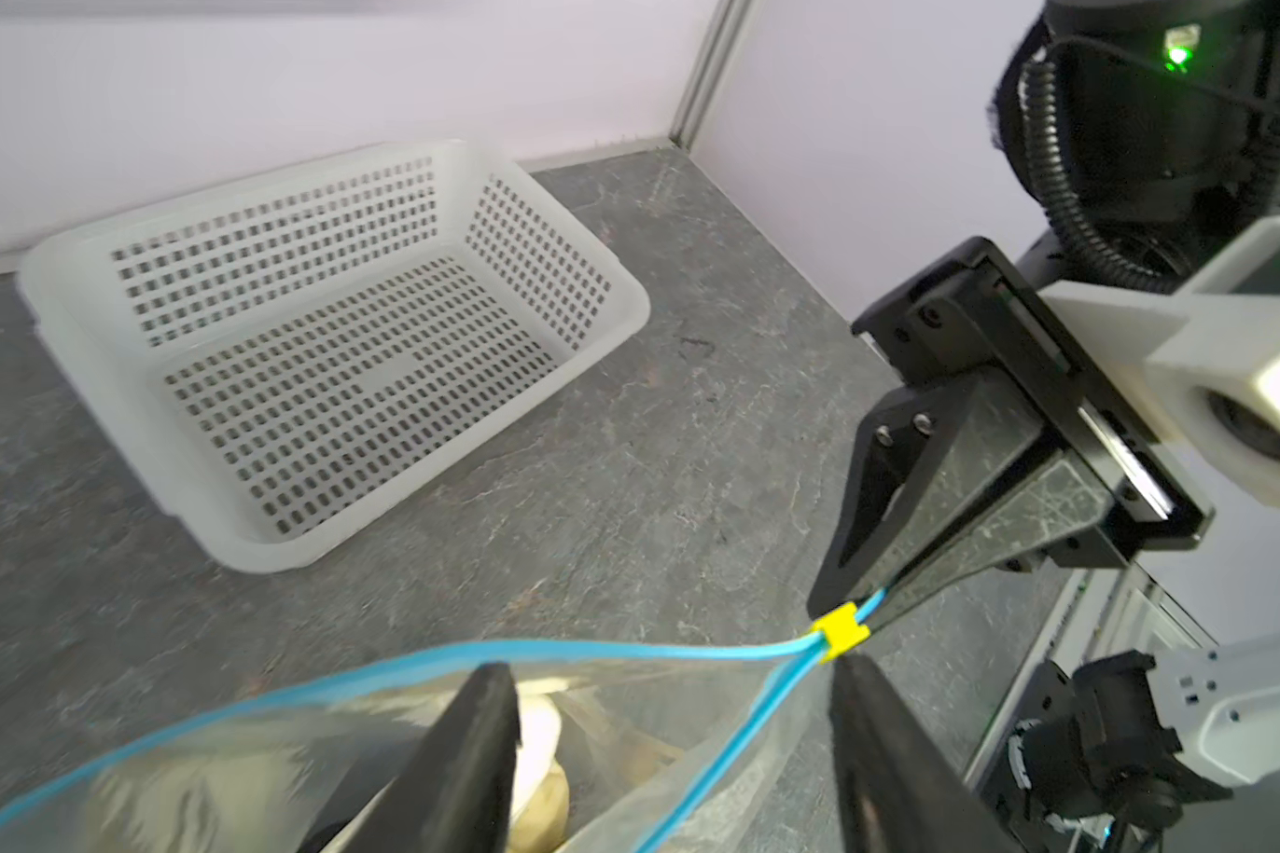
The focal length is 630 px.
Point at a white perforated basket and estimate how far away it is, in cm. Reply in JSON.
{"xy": [301, 328], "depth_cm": 52.4}
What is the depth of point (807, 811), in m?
0.44
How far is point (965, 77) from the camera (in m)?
0.69
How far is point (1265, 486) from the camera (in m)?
0.12
